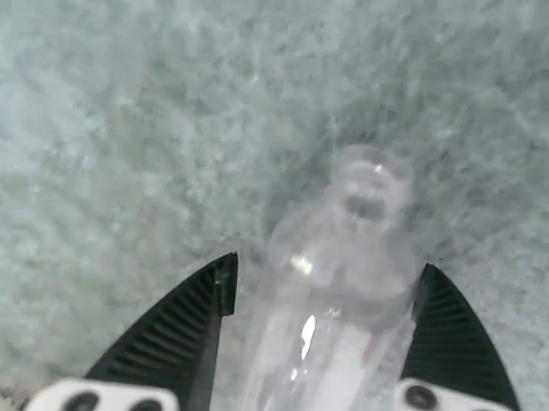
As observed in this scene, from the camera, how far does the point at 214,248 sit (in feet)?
0.497

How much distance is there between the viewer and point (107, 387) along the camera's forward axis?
0.074 metres

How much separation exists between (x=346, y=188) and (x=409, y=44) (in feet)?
0.155

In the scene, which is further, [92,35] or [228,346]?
[228,346]

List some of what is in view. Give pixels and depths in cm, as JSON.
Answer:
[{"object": "uncapped bottle", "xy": [352, 240], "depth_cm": 12.8}]

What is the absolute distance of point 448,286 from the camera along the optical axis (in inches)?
4.49

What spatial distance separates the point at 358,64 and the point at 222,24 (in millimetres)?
40

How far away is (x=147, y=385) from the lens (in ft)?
0.259

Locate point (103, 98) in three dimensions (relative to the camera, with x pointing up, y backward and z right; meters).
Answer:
(0.035, -0.127, -0.059)

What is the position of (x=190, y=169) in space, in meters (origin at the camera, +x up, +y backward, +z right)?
(0.013, -0.136, -0.032)

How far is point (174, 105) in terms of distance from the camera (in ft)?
0.409

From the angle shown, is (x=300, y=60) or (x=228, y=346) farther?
(x=228, y=346)

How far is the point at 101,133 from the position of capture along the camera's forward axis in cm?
13.4

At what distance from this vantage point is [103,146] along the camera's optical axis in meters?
0.136

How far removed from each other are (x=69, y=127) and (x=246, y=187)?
0.213ft

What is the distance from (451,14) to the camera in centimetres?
10.2
